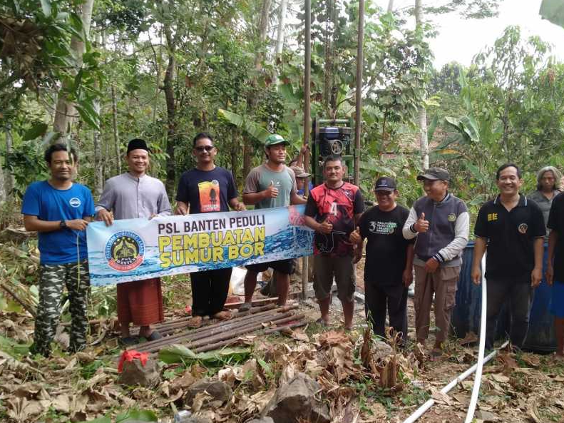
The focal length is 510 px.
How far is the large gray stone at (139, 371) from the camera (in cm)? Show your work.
Edges: (118, 374), (160, 373)
Physical size ≈ 30.1 cm
Size in pixels = sqrt((160 - 118)^2 + (374 - 373)^2) = 42 px
Depth = focal length * physical size / size in pixels = 510 * 30.1 / 42 = 365.5 cm
